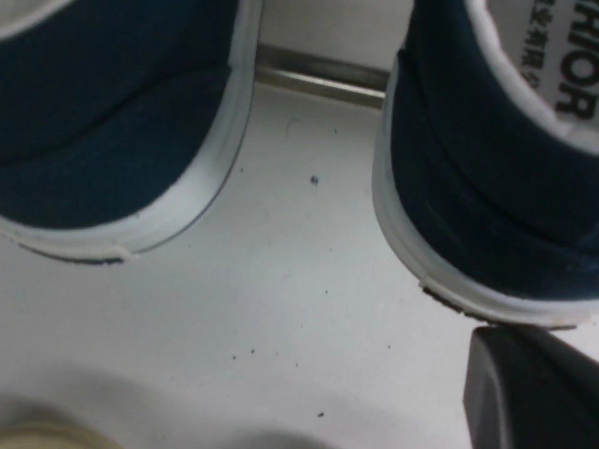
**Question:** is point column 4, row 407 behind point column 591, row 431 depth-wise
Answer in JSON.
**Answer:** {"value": true}

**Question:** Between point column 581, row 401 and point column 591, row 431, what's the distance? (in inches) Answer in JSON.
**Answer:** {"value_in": 0.2}

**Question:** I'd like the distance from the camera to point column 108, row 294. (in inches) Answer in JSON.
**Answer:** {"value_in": 8.6}

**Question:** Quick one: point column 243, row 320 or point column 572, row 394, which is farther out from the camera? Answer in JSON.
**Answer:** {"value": "point column 243, row 320"}

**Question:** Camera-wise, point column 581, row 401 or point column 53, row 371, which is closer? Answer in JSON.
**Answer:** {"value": "point column 581, row 401"}

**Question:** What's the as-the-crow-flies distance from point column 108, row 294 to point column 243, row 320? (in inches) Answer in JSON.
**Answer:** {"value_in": 2.2}

